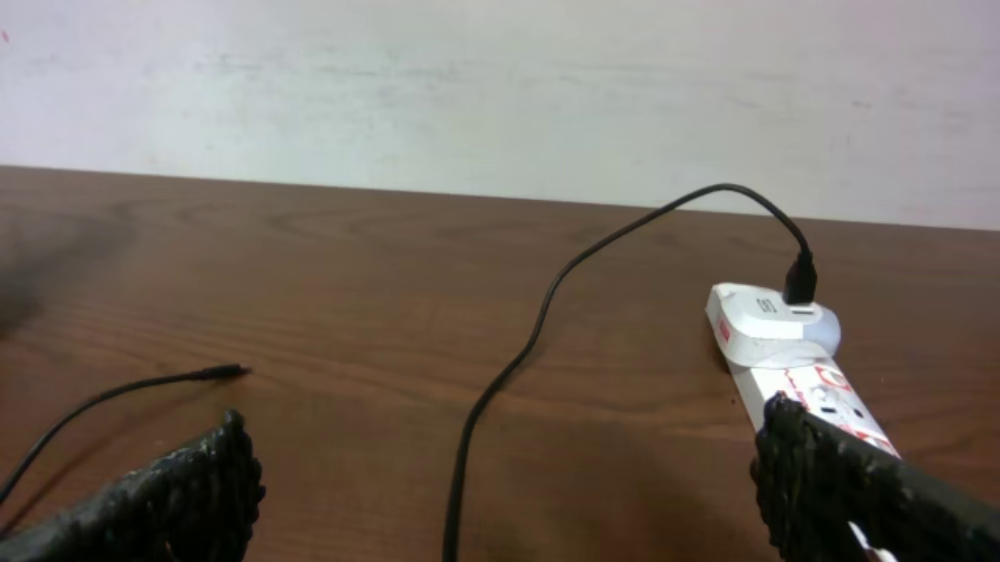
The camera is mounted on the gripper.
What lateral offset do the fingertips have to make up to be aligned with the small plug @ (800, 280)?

right 198 millimetres

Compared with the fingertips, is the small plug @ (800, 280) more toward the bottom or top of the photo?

top

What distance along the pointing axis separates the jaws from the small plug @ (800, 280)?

around 228 millimetres

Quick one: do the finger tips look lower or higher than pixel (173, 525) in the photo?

higher

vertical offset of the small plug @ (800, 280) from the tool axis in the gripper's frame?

down 66 millimetres

